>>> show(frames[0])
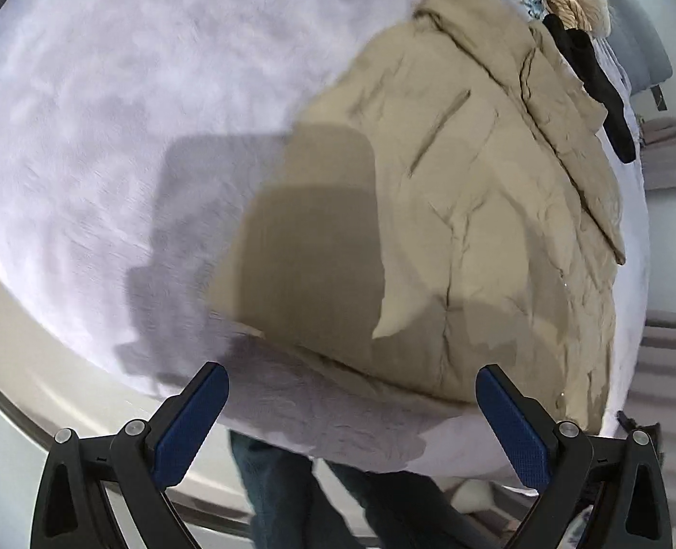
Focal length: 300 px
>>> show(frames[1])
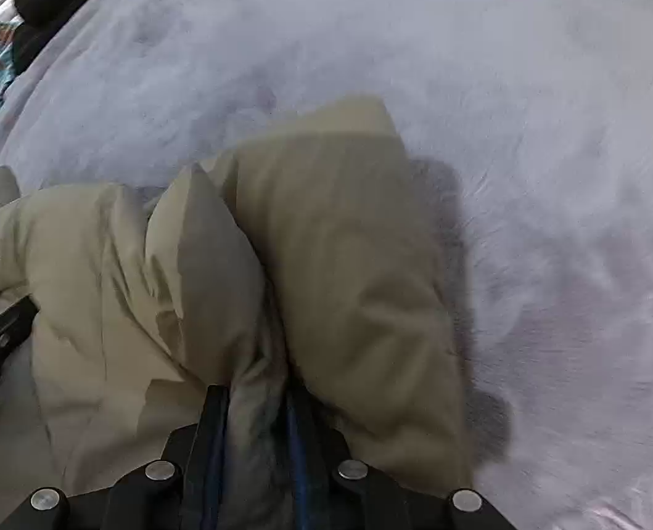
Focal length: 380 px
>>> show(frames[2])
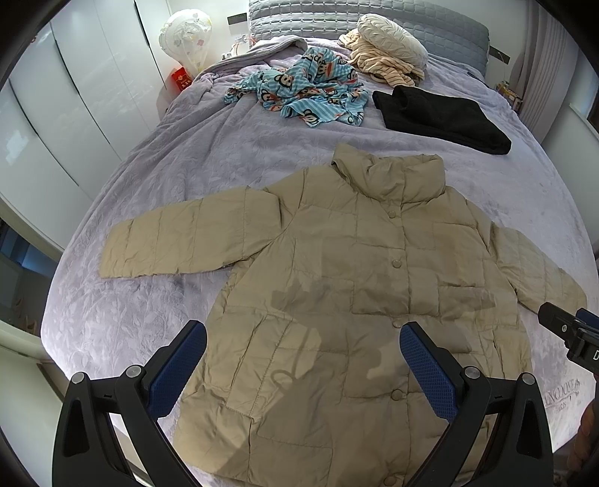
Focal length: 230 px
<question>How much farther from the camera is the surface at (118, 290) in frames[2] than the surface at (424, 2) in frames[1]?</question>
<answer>198 mm</answer>
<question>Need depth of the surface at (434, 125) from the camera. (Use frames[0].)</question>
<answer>171 mm</answer>
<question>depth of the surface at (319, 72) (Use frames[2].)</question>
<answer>597 mm</answer>
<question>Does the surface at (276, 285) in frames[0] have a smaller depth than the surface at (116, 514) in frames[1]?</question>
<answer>No</answer>
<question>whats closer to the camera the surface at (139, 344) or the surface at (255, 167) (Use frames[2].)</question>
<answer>The surface at (139, 344)</answer>
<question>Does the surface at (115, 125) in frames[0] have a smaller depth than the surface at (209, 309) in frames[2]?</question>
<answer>Yes</answer>
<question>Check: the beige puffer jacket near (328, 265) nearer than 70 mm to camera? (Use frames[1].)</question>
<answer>No</answer>
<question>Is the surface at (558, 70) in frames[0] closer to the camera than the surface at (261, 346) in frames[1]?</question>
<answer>No</answer>
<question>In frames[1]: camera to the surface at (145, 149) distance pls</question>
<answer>226 mm</answer>
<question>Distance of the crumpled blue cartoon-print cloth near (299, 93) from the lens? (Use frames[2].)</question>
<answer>600 mm</answer>
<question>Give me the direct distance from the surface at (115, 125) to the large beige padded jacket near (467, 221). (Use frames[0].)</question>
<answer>212 mm</answer>
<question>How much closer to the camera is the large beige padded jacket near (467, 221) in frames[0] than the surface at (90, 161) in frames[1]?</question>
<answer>77 mm</answer>
